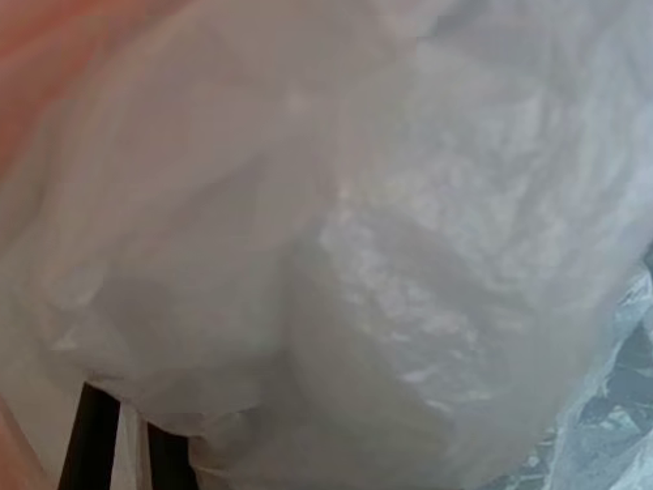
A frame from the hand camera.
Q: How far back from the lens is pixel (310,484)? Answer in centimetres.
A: 6.0 cm.
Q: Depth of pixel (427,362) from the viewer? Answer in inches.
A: 2.2 in.
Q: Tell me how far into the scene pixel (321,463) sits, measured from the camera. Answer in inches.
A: 2.3 in.
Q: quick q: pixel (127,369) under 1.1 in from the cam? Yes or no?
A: No.
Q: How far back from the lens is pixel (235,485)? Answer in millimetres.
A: 62 mm.
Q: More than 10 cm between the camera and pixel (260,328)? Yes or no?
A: No.
